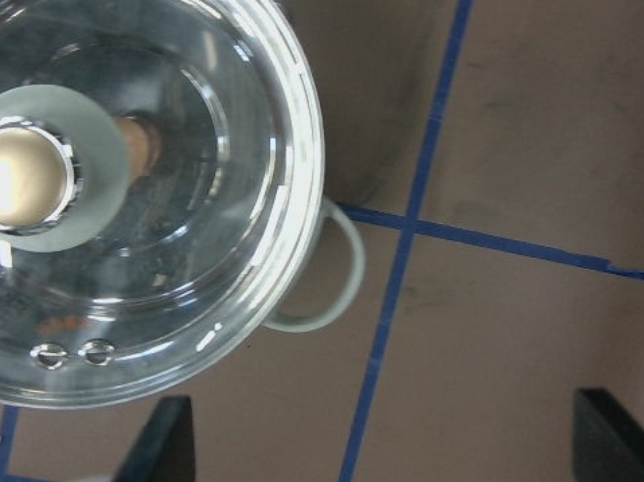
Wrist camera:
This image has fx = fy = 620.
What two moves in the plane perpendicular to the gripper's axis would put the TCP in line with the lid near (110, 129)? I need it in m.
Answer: The alignment correction needed for the lid near (110, 129) in gripper coordinates is 0.095 m to the left and 0.069 m up.
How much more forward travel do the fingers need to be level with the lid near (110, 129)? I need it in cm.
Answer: The approach depth from the fingertips to the lid near (110, 129) is about 8.1 cm.
